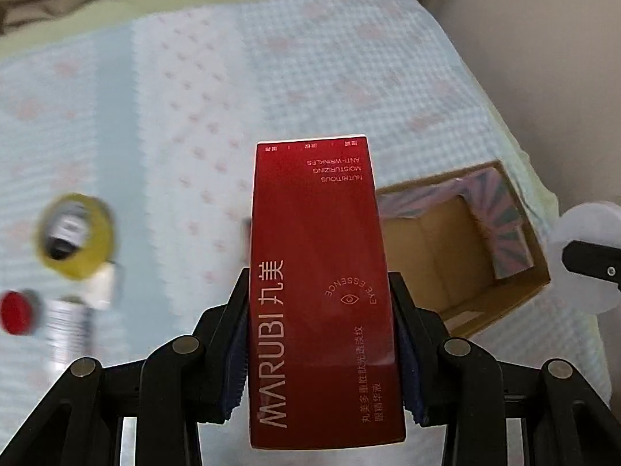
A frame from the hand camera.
(1) How wide is the red box from the gripper's point of view?
Solution: about 3.7 centimeters
